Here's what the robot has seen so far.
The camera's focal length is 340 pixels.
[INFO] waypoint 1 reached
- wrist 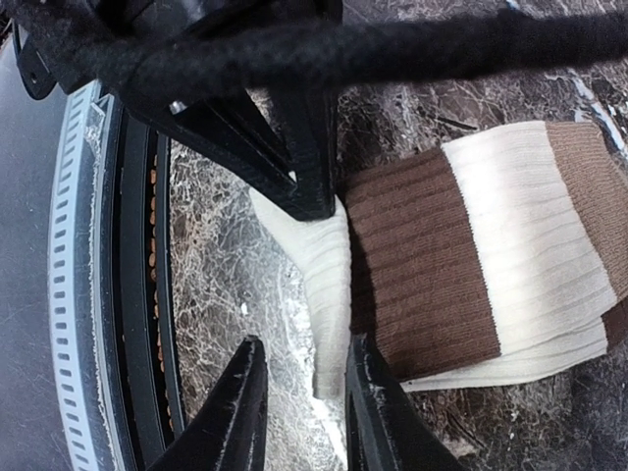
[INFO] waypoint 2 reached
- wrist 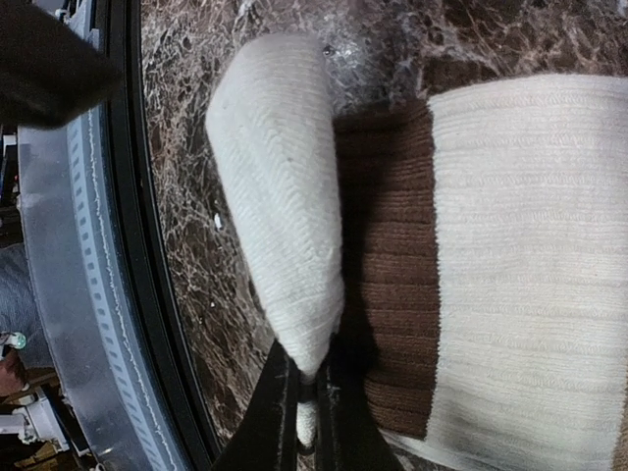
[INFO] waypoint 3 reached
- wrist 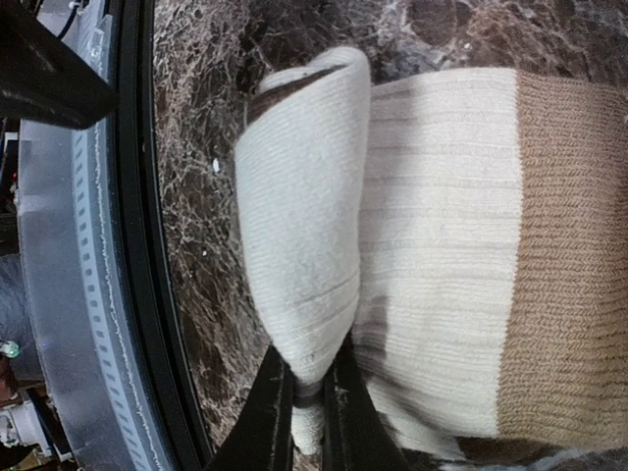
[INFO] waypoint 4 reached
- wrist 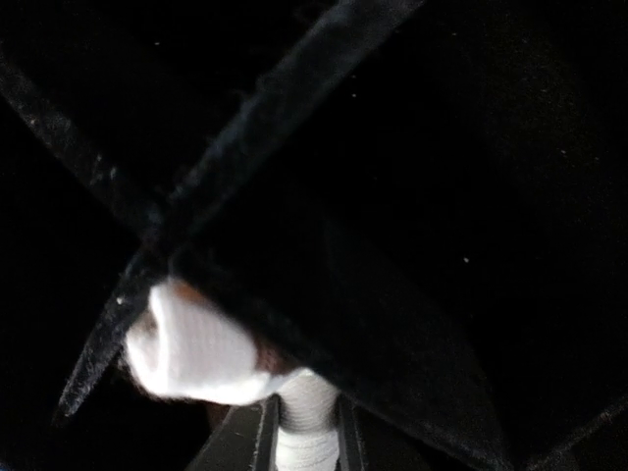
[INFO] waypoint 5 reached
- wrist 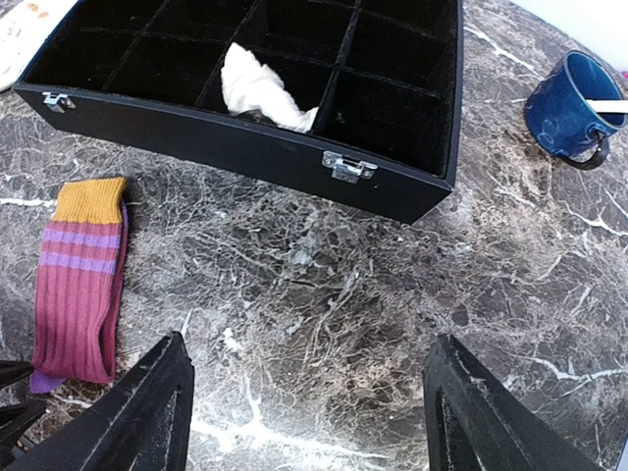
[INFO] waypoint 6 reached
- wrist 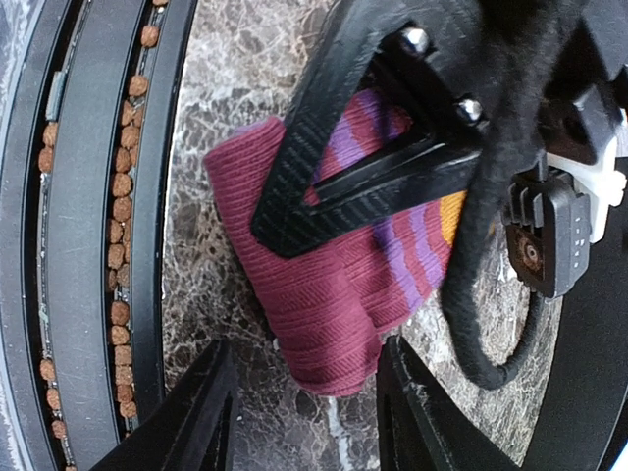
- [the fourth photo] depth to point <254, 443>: 4.5 cm.
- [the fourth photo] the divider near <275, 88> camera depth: 2.7 cm.
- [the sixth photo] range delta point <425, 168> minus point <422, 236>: -4.1 cm.
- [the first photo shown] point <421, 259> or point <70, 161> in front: Point <421, 259>.
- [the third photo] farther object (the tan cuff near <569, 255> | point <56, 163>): Point <56, 163>.
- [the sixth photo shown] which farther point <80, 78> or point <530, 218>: Point <530, 218>.
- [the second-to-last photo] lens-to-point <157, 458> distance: 6.2 cm.
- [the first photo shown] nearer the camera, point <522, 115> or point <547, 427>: Point <547, 427>.
